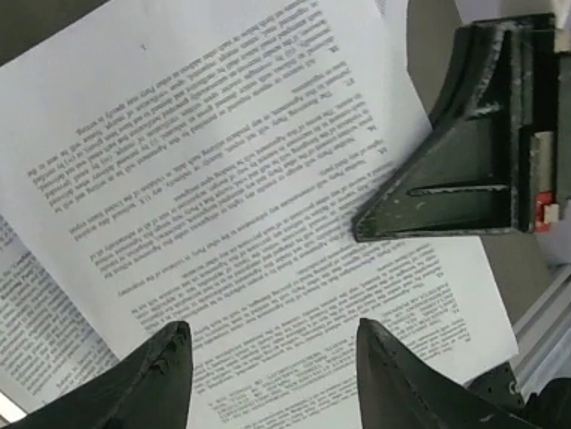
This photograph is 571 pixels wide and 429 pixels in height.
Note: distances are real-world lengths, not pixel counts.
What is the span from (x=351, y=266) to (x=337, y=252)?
0.01 metres

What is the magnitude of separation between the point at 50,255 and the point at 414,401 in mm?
258

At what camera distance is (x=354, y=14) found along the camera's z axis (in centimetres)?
28.1

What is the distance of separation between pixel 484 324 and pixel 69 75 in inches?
10.16

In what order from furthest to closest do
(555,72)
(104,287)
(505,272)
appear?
(505,272) > (104,287) > (555,72)

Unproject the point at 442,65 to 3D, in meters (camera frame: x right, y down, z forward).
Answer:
(0.176, -0.167, 0.676)

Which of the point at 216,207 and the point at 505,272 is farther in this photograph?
the point at 505,272

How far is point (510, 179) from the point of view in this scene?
0.28 m

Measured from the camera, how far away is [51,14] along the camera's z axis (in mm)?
387

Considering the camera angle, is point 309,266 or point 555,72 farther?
point 309,266

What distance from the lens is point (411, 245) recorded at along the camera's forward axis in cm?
31.7

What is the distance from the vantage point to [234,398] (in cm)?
34.2

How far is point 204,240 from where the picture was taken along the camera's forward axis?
1.014ft

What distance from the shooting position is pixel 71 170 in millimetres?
292

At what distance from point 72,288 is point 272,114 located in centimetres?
14.1

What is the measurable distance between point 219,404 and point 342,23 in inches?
8.73

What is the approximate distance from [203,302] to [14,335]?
11.5cm

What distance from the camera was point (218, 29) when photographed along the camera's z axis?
279 millimetres

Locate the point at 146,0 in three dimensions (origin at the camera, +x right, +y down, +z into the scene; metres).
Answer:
(-0.064, -0.098, 0.275)

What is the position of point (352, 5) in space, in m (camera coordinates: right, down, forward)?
(0.031, -0.096, 0.280)

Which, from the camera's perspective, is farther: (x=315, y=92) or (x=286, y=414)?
(x=286, y=414)

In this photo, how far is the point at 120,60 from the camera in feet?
0.92

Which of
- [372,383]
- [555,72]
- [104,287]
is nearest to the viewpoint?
[372,383]
